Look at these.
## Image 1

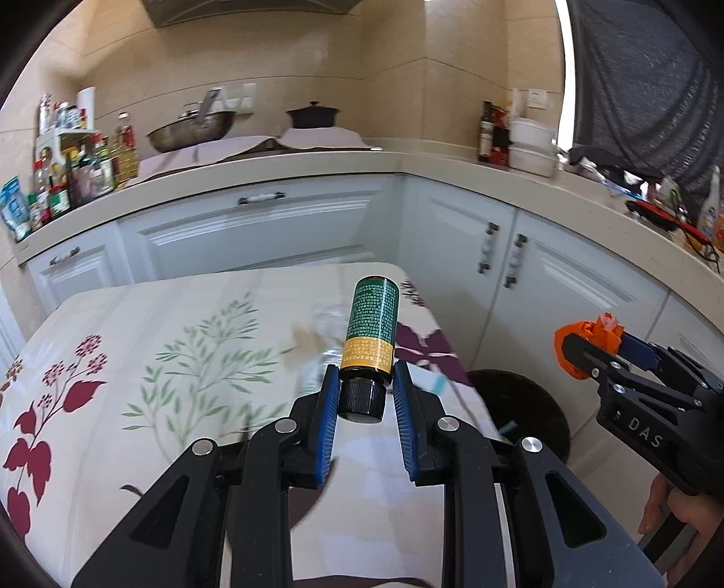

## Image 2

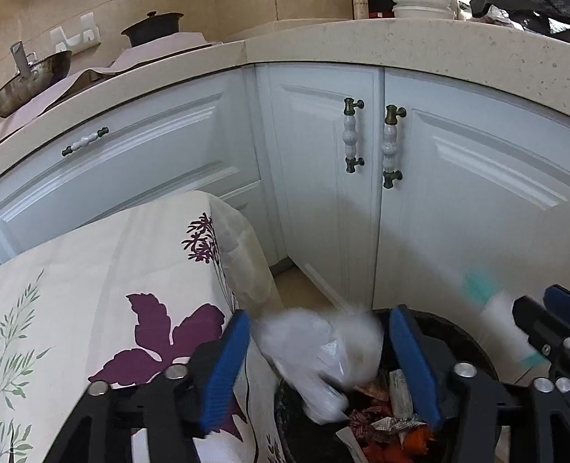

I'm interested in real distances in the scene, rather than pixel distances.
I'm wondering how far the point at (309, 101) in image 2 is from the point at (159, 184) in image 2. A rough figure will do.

Approximately 39 cm.

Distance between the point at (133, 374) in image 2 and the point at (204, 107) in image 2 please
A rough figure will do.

Approximately 60 cm.

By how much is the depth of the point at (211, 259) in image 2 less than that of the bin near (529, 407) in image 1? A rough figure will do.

22 cm.

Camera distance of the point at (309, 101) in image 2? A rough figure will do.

Approximately 49 cm.

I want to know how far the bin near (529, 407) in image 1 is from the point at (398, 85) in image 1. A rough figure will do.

Approximately 109 cm.

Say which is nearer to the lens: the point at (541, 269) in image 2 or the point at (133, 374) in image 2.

The point at (133, 374) in image 2.

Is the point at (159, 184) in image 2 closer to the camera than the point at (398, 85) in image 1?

Yes.

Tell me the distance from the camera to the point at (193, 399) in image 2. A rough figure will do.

Approximately 7 cm.

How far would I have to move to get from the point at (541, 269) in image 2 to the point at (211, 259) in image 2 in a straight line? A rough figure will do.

Approximately 34 cm.

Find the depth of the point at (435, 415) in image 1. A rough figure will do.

Approximately 8 cm.

